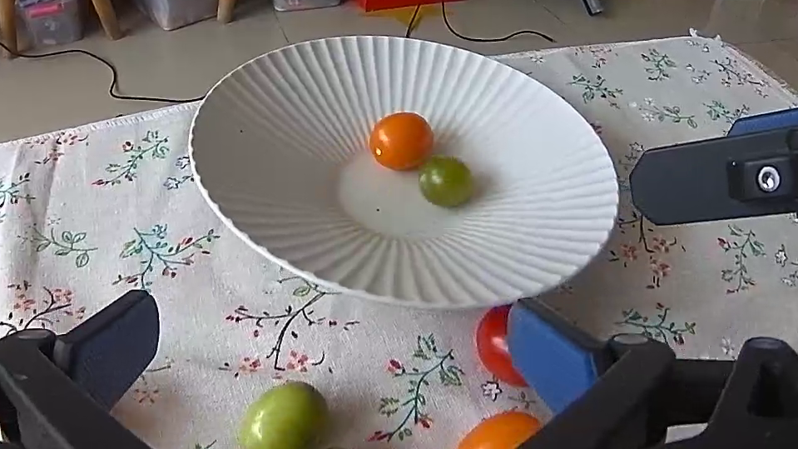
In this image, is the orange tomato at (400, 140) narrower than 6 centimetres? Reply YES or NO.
YES

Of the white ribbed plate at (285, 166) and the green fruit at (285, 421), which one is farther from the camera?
I'd go with the white ribbed plate.

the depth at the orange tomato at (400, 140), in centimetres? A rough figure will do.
The camera is 32 centimetres from the orange tomato at (400, 140).

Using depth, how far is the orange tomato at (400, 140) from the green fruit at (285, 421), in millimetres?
Approximately 163 millimetres.

